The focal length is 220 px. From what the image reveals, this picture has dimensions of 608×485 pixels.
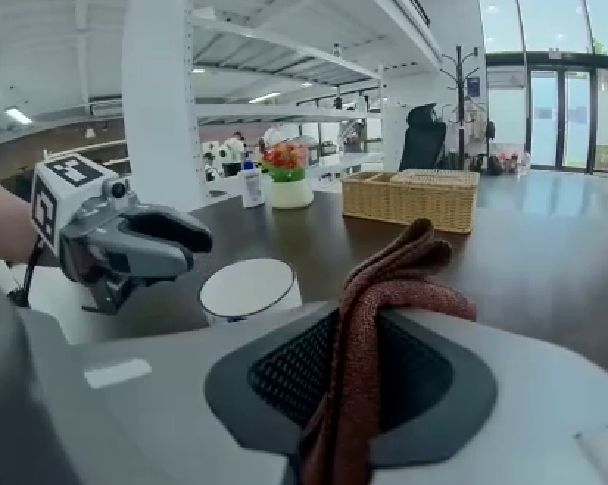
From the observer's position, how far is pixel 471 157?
346.0 centimetres

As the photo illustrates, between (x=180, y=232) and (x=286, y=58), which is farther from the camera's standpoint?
(x=286, y=58)

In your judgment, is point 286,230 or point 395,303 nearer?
point 395,303

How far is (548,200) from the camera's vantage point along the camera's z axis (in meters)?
1.81

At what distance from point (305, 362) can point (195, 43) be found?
4.971ft

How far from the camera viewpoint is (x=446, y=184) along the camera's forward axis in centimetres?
33.9

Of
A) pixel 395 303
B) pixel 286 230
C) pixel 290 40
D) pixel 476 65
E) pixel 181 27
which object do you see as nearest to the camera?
pixel 395 303

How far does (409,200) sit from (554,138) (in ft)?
18.21

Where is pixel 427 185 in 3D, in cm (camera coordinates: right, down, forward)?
(23.3, -10.3, 36.6)

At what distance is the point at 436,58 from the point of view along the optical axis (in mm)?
2962

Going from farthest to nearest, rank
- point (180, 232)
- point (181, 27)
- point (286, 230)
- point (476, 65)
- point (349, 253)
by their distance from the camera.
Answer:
point (476, 65) → point (181, 27) → point (286, 230) → point (349, 253) → point (180, 232)

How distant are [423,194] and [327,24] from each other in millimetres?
3397

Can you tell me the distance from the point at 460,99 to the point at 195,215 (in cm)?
215.4

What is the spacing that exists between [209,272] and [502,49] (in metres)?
5.88

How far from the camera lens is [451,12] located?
233.7cm

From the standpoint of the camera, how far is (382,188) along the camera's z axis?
0.44m

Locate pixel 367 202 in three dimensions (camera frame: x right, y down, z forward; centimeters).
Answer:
(14.1, -8.9, 47.8)

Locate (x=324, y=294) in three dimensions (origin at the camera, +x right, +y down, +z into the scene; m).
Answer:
(0.026, 0.070, 0.300)

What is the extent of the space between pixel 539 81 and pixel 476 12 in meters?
2.06

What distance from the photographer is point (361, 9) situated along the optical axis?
1506 millimetres

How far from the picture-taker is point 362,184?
0.47 m

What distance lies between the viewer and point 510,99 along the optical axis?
262.4 cm

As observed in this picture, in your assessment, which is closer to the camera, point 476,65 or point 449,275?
point 449,275
